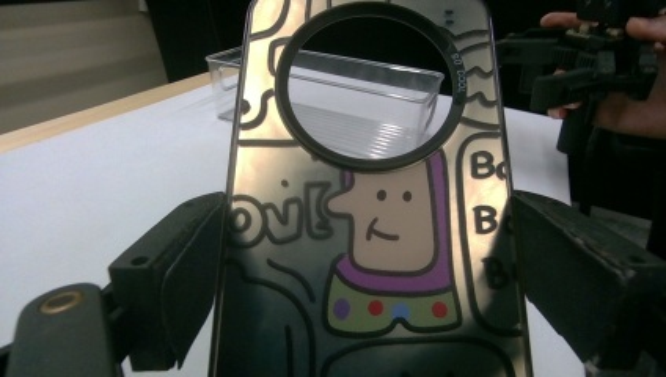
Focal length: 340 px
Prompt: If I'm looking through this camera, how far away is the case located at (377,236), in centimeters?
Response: Close to 8.1 centimeters.

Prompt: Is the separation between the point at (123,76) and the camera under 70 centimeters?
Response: no

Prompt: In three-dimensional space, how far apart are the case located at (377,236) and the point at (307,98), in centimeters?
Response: Looks like 29.4 centimeters.

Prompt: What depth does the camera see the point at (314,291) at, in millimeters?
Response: That's 78 millimeters.

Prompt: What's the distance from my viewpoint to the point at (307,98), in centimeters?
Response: About 35.4 centimeters from the camera.

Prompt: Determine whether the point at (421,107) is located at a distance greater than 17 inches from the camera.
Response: no

